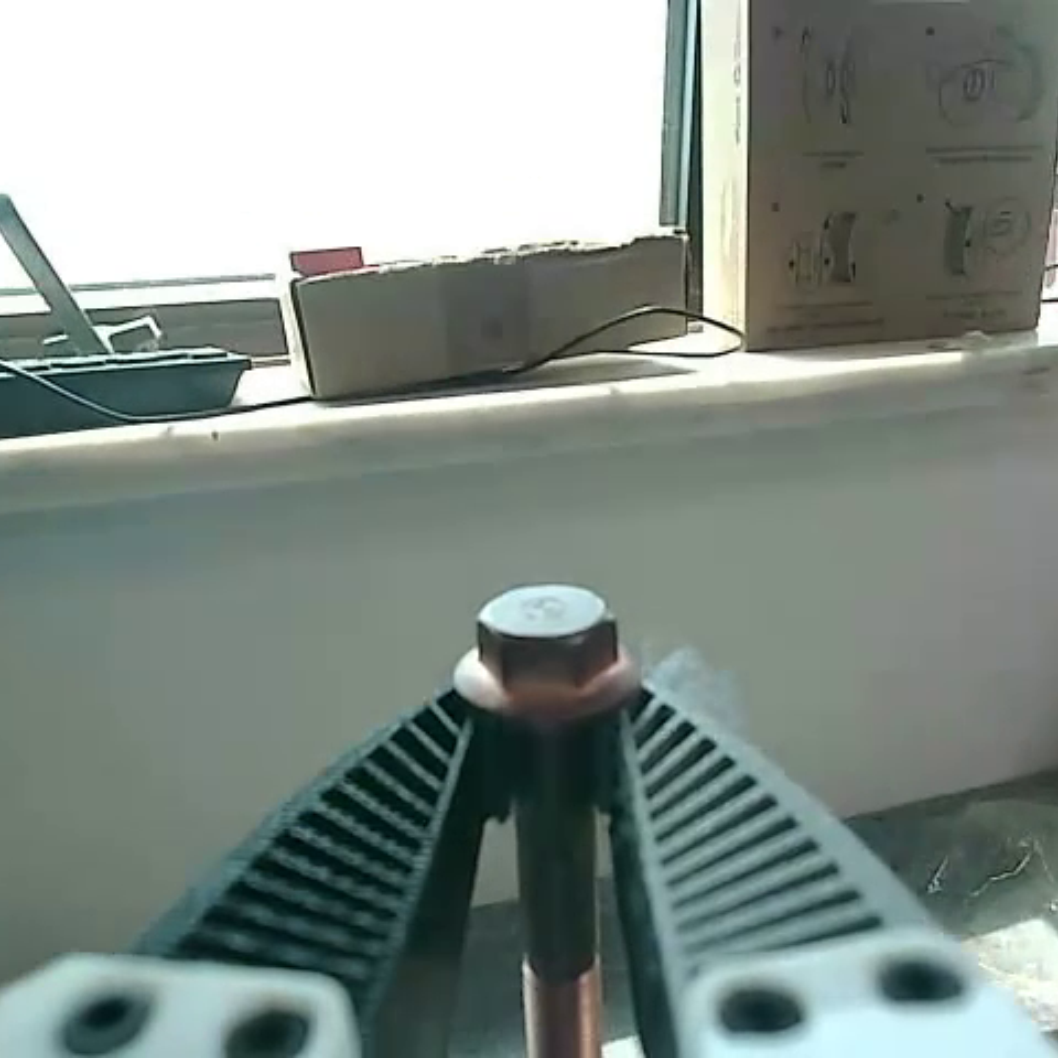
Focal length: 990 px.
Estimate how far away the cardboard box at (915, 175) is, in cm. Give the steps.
Physical span ≈ 19.6 cm
Opposite edges: (704, 175), (1052, 175)
Apparent span = 1052 - 704 = 348 px
Depth = focal length * physical span / apparent span = 990 * 19.6 / 348 = 55.8 cm
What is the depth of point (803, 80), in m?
0.51
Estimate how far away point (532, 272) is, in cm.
45.1
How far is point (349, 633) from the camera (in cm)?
47.1
